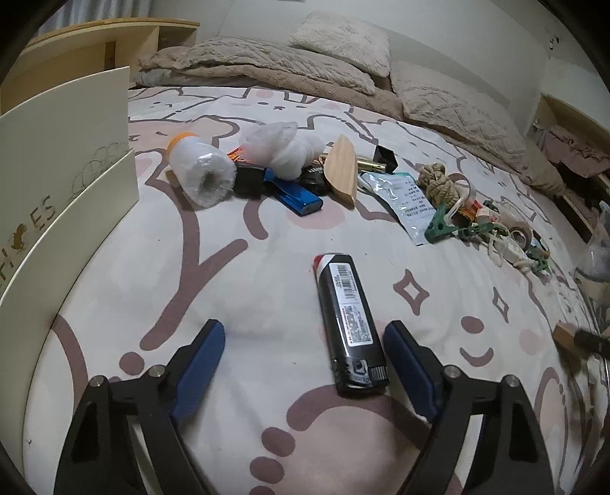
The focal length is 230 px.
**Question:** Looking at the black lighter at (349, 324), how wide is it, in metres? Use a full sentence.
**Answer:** The real-world width of the black lighter at (349, 324) is close to 0.025 m.

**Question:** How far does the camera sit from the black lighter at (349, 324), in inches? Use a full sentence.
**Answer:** Relative to the camera, the black lighter at (349, 324) sits at a depth of 4.2 in.

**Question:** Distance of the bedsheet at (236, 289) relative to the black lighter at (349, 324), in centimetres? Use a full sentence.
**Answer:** Measured point to point, the black lighter at (349, 324) and the bedsheet at (236, 289) are 6.0 cm apart.

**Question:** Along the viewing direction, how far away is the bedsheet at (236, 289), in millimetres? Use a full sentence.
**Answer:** In camera coordinates, the bedsheet at (236, 289) has a depth of 119 mm.

